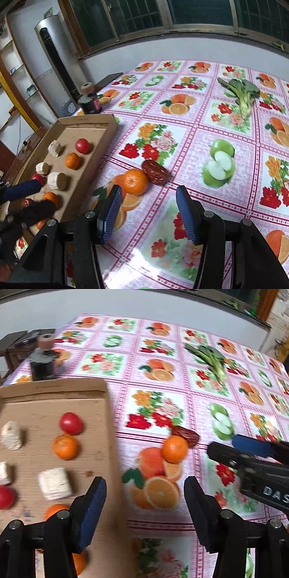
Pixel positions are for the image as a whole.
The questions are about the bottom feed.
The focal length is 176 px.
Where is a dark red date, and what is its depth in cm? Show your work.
Position in the image: (186, 435)
Edge pixels: (173, 426), (197, 443)
Size in pixels = √((197 - 173)² + (443 - 426)²) = 29 px
Real size ≈ 4.3 cm
Distance from the camera = focal length · real size / size in pixels = 176 · 4.3 / 29 = 26.1 cm
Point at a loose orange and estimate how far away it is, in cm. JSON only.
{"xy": [174, 448], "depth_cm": 22.0}
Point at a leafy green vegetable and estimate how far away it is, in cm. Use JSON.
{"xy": [213, 358], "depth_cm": 40.1}
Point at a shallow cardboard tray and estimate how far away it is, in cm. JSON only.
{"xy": [96, 385], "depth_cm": 26.2}
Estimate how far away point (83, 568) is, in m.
0.13
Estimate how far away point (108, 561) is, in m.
0.15
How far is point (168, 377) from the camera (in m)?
0.35
